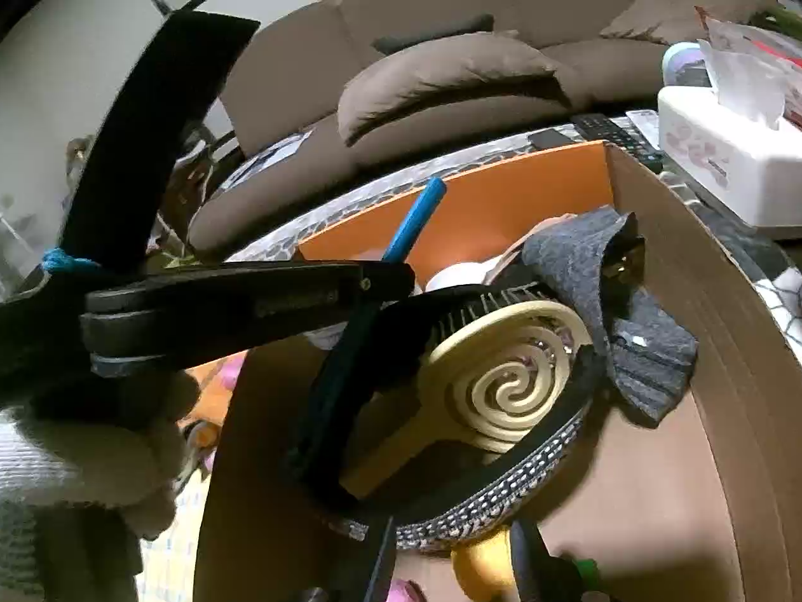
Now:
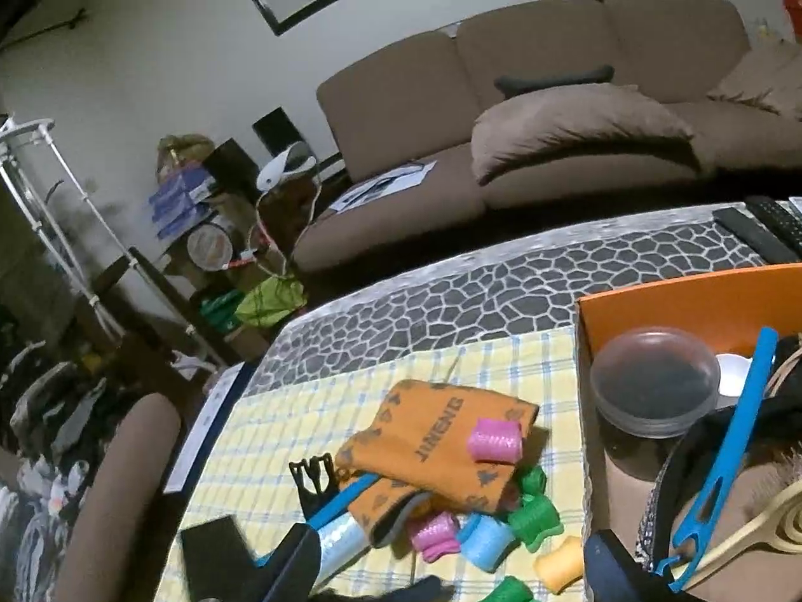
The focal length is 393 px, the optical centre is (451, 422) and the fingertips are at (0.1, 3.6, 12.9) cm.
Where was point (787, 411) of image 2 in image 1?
[462, 297]
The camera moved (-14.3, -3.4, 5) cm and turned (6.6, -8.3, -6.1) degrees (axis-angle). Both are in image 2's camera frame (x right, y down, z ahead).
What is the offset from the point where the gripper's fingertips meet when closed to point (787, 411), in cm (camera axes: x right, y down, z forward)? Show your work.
In image 1: (462, 297)
Lens distortion: too large to triangulate
Depth by eye ≈ 15.5 cm
Right of the camera ≈ 18.3 cm
Down from the camera ≈ -0.6 cm
Offset = (right, down, depth) − fingertips = (18.3, -0.6, 15.5) − (0.1, 3.6, 12.9) = (18.2, -4.2, 2.6) cm
Between the fingers? no
